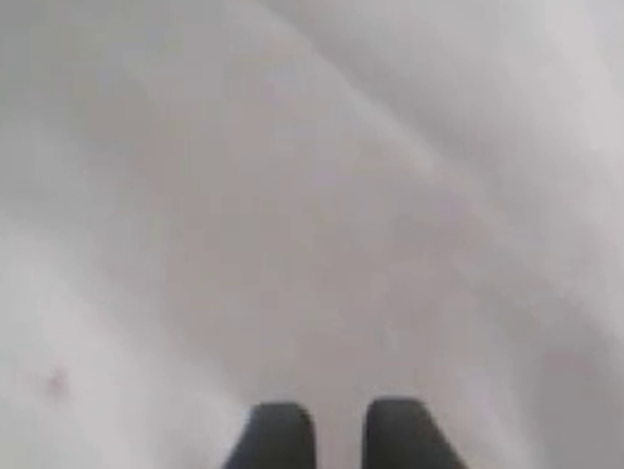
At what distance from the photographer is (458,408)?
170 millimetres

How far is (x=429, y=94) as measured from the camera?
164mm

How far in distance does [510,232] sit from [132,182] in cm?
5.4

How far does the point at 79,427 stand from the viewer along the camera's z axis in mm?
168

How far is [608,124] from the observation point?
16.6 centimetres

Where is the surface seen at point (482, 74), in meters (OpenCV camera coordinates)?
(0.024, -0.022, 0.164)

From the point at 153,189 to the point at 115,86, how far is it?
0.049 ft

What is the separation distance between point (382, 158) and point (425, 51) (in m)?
0.016

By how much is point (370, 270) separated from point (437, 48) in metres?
0.032

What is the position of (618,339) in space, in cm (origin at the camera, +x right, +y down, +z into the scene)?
(4.5, 1.5, 17.0)

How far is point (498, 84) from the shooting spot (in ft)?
0.540

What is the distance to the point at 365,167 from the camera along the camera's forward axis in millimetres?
166

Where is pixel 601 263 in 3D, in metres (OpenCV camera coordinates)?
(0.042, 0.004, 0.169)

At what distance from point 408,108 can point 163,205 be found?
0.037 m

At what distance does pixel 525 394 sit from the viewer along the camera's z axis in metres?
0.171

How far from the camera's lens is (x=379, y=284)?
0.551 ft

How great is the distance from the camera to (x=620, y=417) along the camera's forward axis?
0.172 meters
